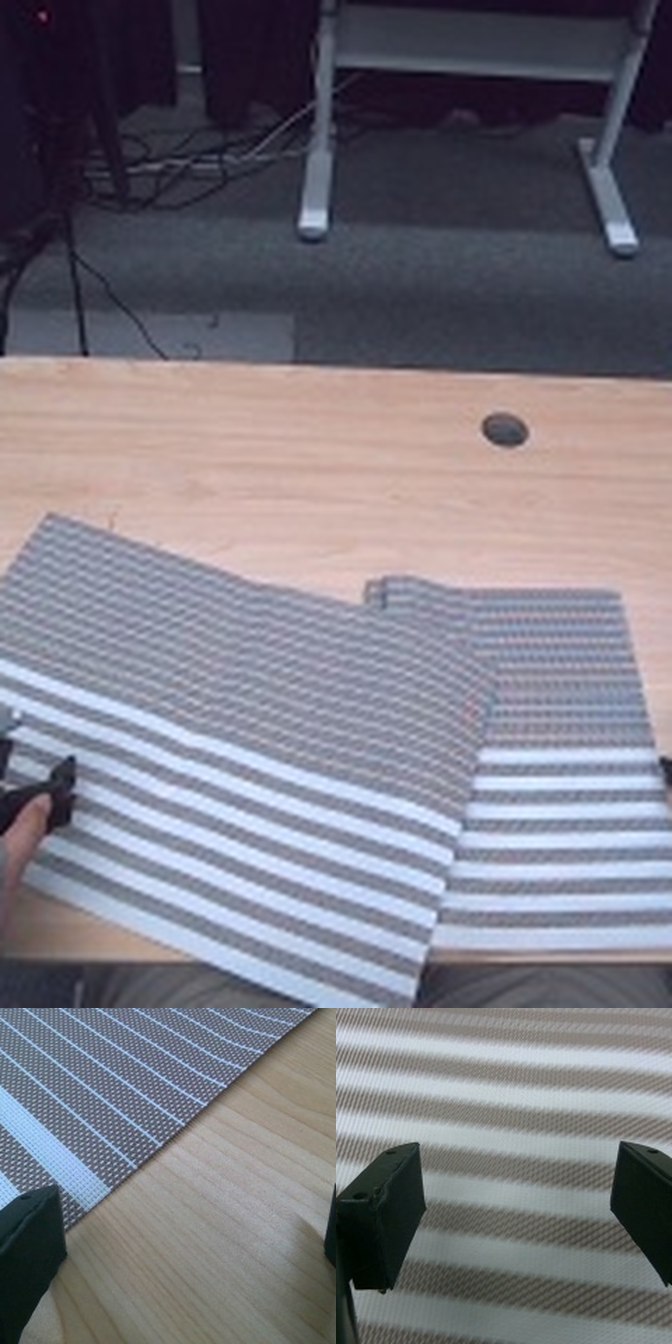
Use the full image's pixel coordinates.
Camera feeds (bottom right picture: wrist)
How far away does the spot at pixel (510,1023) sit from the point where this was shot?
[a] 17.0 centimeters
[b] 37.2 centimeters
a
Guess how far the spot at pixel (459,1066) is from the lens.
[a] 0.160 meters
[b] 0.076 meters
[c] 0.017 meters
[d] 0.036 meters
a
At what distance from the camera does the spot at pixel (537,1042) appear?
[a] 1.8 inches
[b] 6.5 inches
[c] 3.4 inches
b
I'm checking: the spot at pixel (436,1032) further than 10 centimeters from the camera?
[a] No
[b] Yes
b
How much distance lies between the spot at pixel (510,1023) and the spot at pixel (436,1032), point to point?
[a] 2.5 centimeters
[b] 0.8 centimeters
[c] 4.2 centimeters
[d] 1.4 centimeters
c
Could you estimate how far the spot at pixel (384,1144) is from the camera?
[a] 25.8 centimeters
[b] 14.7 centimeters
b
